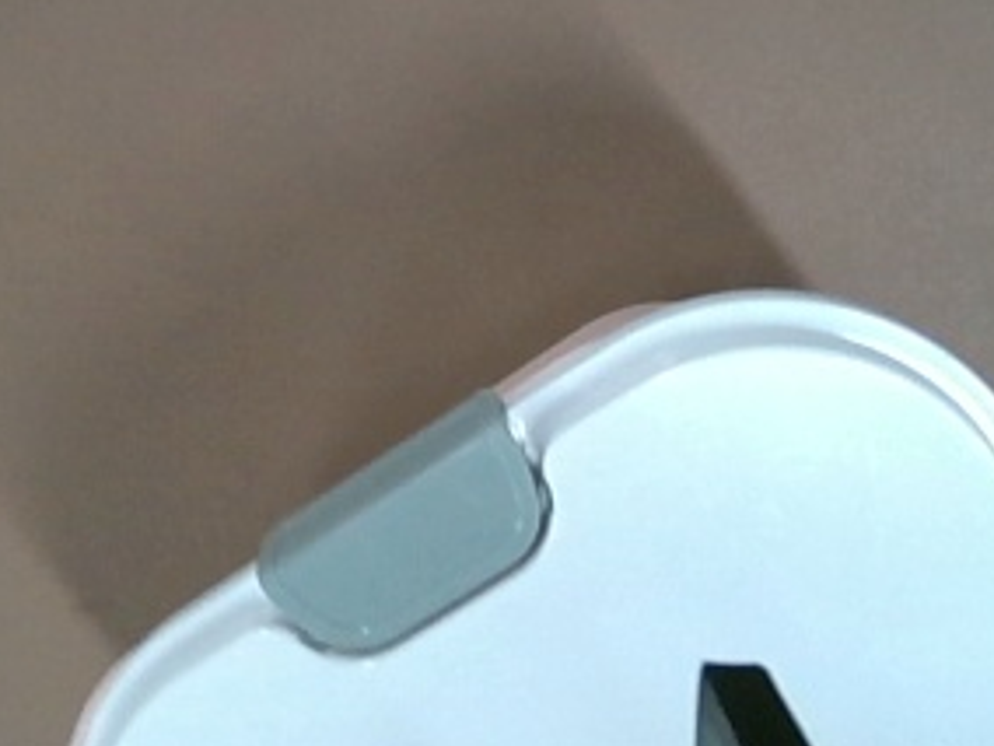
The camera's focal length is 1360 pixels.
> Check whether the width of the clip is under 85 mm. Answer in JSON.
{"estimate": true}
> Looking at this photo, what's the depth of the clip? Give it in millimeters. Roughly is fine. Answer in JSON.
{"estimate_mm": 285}
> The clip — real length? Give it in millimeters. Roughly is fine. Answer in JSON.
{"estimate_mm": 63}
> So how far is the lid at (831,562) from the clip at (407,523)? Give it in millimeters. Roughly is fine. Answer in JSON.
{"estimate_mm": 89}
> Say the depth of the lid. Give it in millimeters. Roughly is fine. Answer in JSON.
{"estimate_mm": 282}
